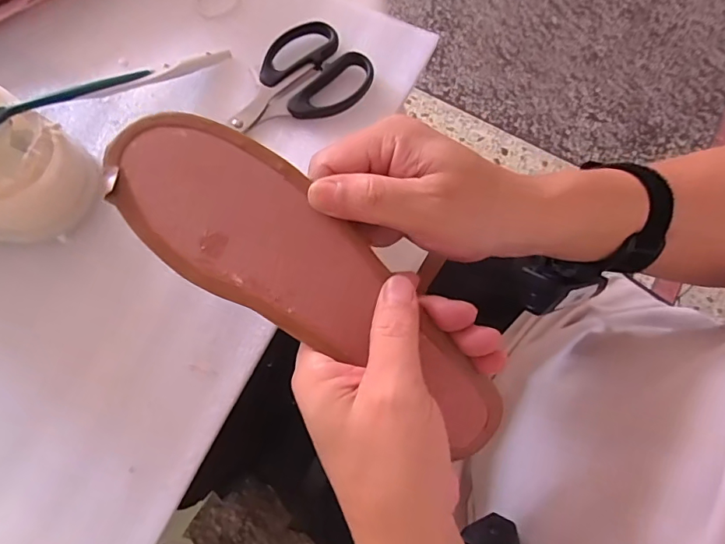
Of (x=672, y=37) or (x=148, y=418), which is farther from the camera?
(x=672, y=37)

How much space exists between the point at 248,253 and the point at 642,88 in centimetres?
135.8

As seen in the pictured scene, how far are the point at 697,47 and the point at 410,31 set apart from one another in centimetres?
130.2

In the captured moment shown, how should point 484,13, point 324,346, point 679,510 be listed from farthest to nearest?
point 484,13, point 679,510, point 324,346

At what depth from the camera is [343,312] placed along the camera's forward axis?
240 millimetres

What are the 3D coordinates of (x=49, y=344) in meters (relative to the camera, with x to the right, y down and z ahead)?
(-0.192, 0.045, 0.276)

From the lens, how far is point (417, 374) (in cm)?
21.3

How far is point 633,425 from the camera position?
0.296 m

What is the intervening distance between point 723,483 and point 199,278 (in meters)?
0.289

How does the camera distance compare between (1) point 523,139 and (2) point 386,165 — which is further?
(1) point 523,139

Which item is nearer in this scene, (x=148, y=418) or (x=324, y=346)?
(x=324, y=346)

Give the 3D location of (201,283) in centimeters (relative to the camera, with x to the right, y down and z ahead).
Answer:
(-8.1, 0.6, 23.1)

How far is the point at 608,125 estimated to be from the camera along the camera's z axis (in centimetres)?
122.8

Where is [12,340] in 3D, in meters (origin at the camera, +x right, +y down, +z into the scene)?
(-0.215, 0.042, 0.274)

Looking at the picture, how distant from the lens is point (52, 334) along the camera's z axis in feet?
0.911

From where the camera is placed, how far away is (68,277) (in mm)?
289

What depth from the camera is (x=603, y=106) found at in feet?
4.084

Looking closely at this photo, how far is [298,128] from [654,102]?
1233 millimetres

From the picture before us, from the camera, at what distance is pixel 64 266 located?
29.2cm

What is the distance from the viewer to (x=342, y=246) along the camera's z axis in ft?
0.806

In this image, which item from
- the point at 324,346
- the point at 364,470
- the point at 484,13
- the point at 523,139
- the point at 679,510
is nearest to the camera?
the point at 364,470

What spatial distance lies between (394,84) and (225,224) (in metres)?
0.201

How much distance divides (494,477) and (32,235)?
0.354 meters
